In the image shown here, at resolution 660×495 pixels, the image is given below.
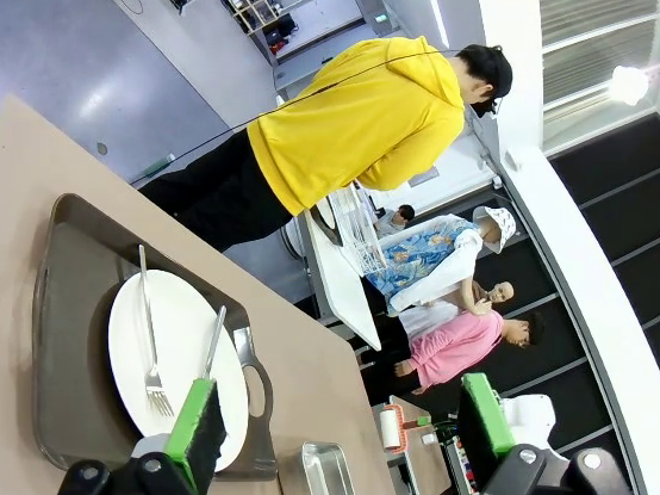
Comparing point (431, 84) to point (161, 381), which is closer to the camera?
point (161, 381)

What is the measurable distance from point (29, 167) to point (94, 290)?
0.158 metres

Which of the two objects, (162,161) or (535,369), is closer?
(162,161)

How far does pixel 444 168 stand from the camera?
4.412 m

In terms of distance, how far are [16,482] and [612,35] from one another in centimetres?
439.9

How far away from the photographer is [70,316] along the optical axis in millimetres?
378

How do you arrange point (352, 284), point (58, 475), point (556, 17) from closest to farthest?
point (58, 475)
point (352, 284)
point (556, 17)

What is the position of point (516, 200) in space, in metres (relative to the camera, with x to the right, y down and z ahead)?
(1.826, -0.469, 3.971)

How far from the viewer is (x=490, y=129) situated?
3.867m

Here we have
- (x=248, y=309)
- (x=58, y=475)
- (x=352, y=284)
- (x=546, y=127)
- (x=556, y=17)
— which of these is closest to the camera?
(x=58, y=475)

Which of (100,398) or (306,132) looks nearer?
(100,398)

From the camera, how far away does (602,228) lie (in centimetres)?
338.7

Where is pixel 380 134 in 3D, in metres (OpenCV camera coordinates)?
(0.146, -0.329, 1.224)

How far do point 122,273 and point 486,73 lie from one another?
3.940ft

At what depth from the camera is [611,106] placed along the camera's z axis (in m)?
3.585

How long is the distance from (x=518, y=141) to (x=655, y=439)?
9.860 feet

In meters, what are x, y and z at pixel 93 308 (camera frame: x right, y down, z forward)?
(-0.254, 0.063, 0.414)

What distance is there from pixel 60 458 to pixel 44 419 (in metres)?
0.036

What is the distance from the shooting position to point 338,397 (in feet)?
3.349

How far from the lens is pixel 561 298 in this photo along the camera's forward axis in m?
3.491

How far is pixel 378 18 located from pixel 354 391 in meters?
4.803

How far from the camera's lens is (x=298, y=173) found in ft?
4.218

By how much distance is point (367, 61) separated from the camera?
1250 millimetres
